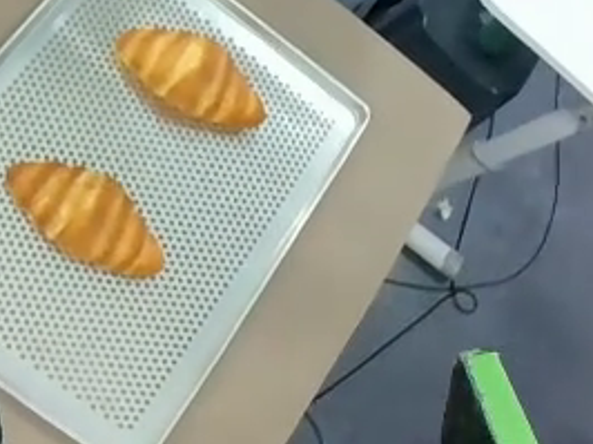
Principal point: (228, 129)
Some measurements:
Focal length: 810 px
<question>Find the golden croissant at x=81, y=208 in the camera frame (x right, y down, z forward) and report its coordinates in inches.</question>
<answer>(-4.5, 2.5, 24.6)</answer>
